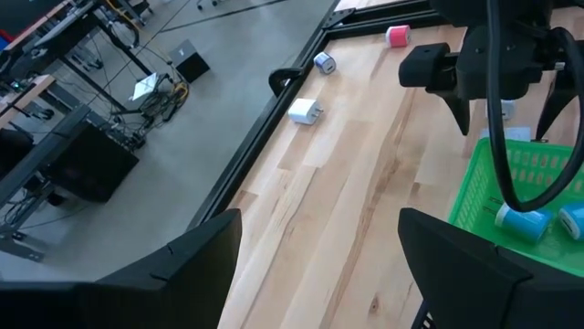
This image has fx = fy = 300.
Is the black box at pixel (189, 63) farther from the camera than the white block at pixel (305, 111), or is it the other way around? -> black box
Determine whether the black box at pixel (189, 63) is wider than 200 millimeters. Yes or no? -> yes
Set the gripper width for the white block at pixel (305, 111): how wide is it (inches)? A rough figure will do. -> 2
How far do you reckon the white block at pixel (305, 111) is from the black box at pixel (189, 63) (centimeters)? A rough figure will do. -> 298
